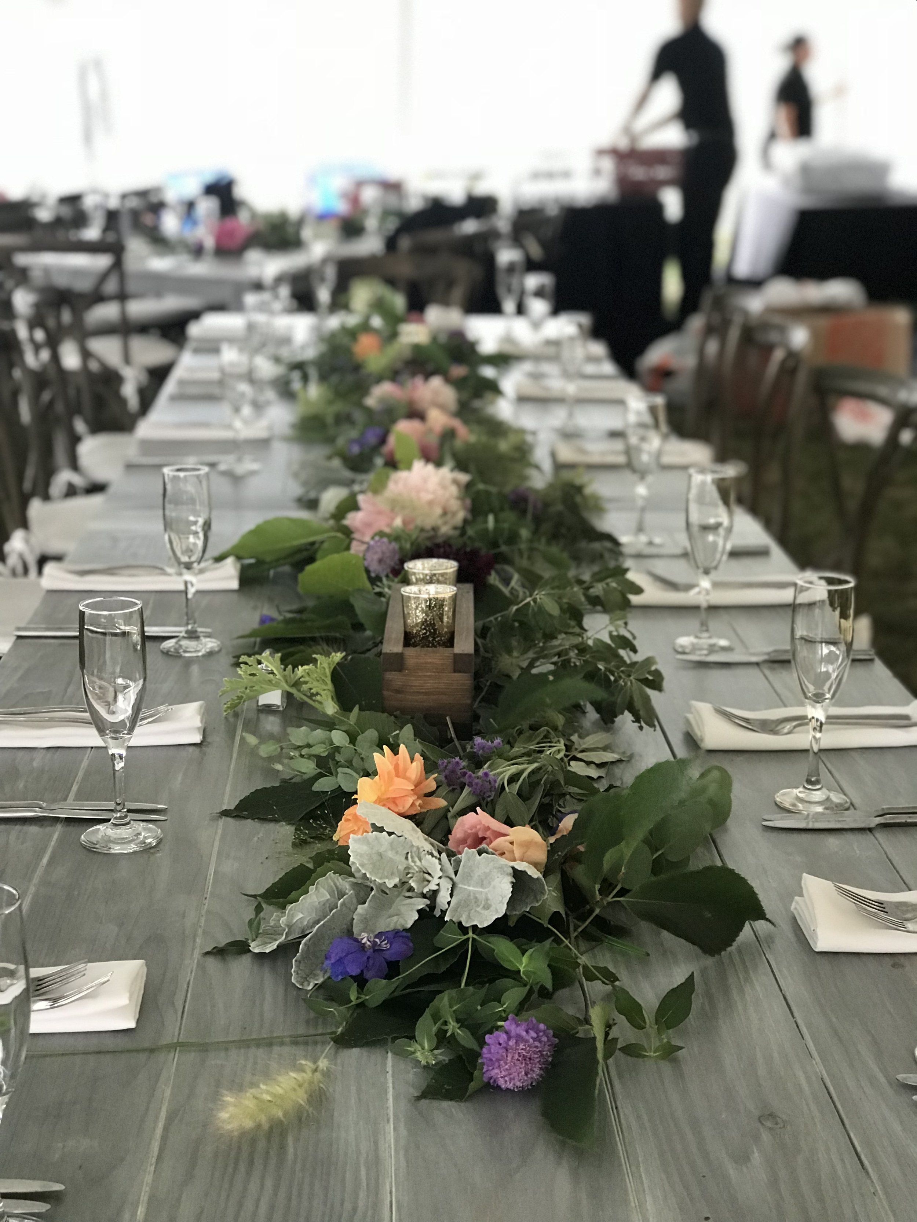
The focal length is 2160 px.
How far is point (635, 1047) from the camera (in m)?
1.491
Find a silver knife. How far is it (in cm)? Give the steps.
Location: (767, 656)
Endpoints: (681, 659), (874, 654)
Apparent size = √((874 − 681)² + (659 − 654)²) = 193 px
True size ≈ 20.0 cm
Distance from the camera = focal length × true size / apparent size = 2160 × 20.0 / 193 = 223.8 cm
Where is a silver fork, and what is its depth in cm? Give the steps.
Location: (71, 995)
Endpoints: (32, 1008), (114, 973)
Apparent size = √((114 − 32)² + (1008 − 973)²) = 89 px
True size ≈ 6.3 cm
Distance from the camera = focal length × true size / apparent size = 2160 × 6.3 / 89 = 152.9 cm
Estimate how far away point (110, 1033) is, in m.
1.520
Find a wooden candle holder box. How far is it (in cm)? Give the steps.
Location: (430, 668)
Endpoints: (430, 723), (459, 586)
Apparent size = √((459 − 430)² + (723 − 586)²) = 140 px
True size ≈ 12.3 cm
Distance from the camera = focal length × true size / apparent size = 2160 × 12.3 / 140 = 189.8 cm
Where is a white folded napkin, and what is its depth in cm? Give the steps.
Location: (137, 578)
Endpoints: (41, 578), (237, 576)
Apparent size = √((237 − 41)² + (578 − 576)²) = 196 px
True size ≈ 22.3 cm
Distance from the camera = focal length × true size / apparent size = 2160 × 22.3 / 196 = 245.8 cm
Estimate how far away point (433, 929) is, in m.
1.553
